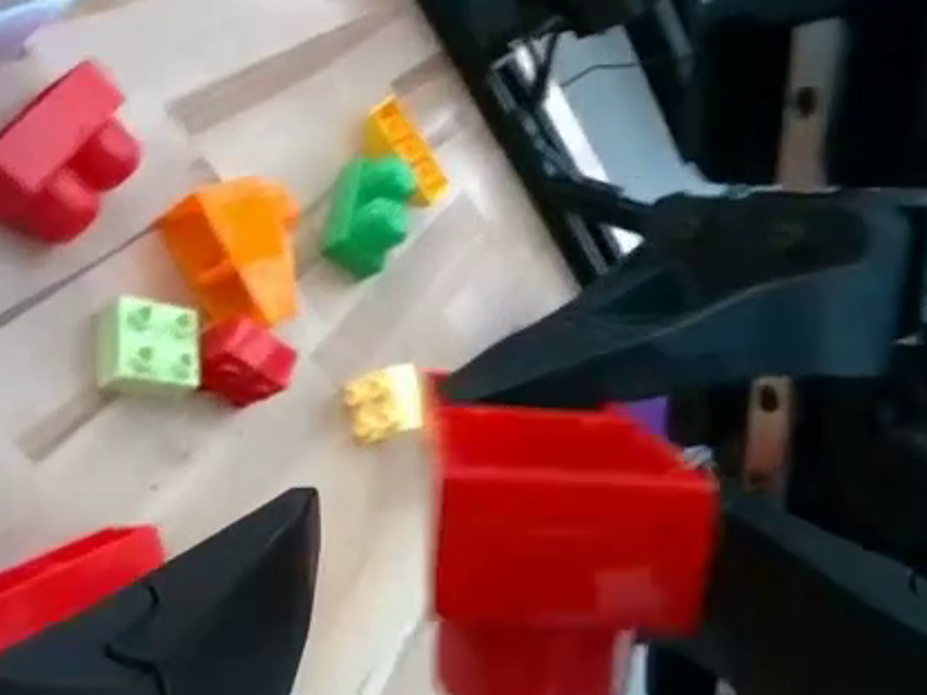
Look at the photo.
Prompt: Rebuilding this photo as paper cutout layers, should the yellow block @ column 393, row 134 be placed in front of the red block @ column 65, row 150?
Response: No.

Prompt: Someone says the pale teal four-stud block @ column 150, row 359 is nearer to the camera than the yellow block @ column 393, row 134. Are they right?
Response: Yes.

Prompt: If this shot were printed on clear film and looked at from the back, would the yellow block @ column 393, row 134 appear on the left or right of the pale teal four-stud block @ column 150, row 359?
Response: Left.

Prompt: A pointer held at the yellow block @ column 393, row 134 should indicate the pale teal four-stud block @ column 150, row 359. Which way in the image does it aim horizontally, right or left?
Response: Left.

